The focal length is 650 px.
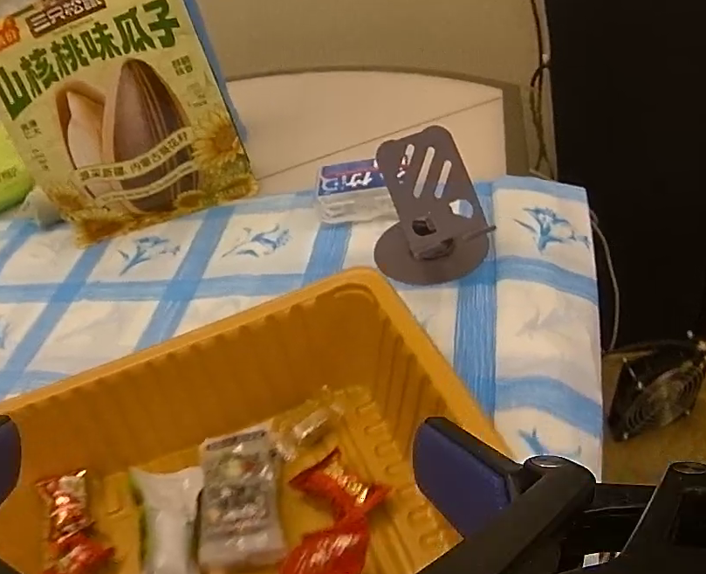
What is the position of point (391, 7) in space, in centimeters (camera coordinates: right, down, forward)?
(8.6, -50.3, 111.4)

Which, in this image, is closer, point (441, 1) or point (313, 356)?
point (313, 356)

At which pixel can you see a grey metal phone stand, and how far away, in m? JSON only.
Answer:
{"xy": [429, 205], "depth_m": 0.452}

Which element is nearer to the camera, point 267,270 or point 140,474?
point 140,474

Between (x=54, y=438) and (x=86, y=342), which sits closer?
(x=54, y=438)

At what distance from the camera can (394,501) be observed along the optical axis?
1.114 ft

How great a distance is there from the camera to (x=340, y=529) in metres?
0.293

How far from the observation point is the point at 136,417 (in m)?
0.372

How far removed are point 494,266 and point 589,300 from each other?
76mm

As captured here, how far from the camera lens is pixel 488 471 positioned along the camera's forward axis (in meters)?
0.105

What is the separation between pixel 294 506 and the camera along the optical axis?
13.64 inches

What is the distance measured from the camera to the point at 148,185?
1.939ft

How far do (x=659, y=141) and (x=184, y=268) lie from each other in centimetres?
67.3

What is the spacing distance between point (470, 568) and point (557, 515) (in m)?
0.018

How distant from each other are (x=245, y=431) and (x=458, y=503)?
29.6cm

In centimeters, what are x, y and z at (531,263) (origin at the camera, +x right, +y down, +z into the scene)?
(13.2, -1.6, 46.8)

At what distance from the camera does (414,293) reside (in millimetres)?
471

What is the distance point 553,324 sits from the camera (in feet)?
1.396
